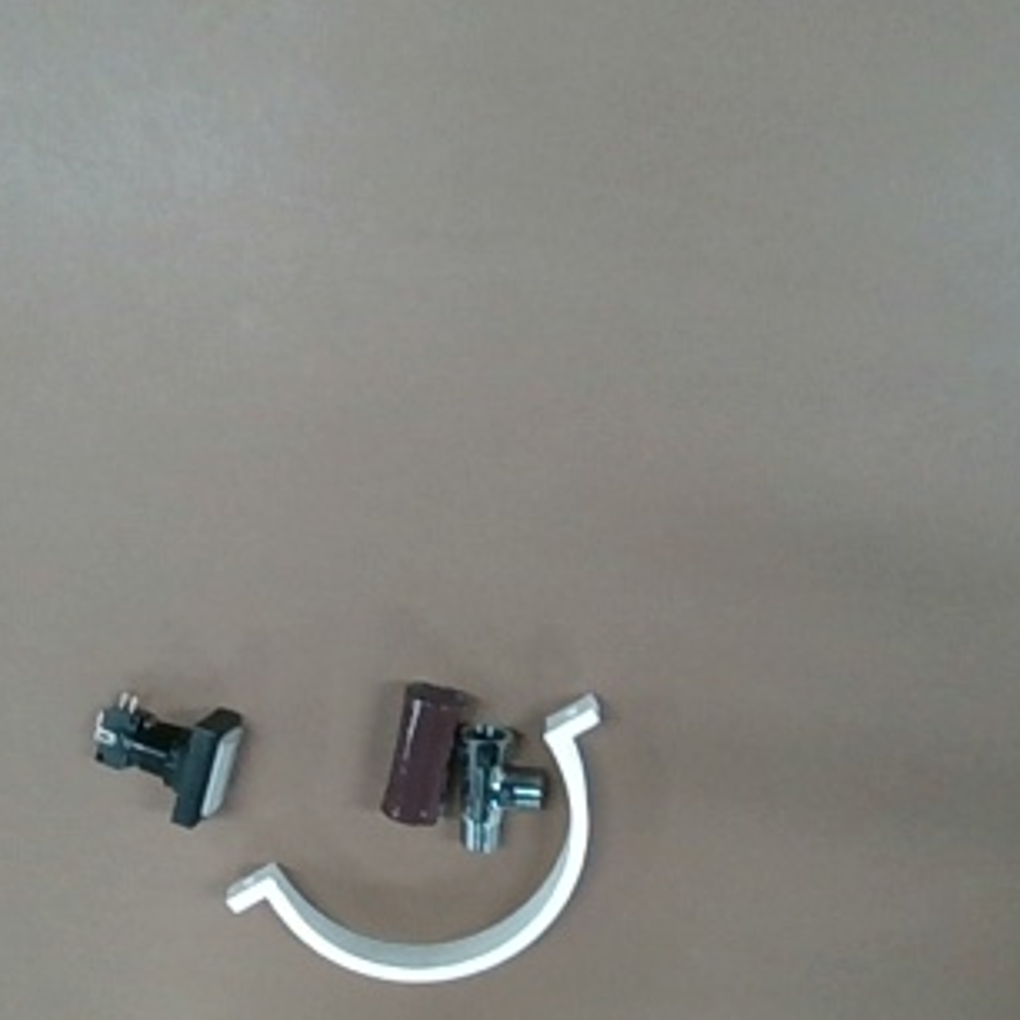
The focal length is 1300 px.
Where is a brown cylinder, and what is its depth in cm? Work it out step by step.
Location: (428, 755)
Opposite edges: (413, 823), (441, 689)
Size in the image = √((441 - 413)² + (823 - 689)²) = 137 px
Real size ≈ 6.3 cm
Depth = focal length · real size / size in the image = 1300 · 6.3 / 137 = 59.8 cm
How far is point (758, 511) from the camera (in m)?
0.582
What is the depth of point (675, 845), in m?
0.621
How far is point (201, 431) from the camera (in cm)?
57.9
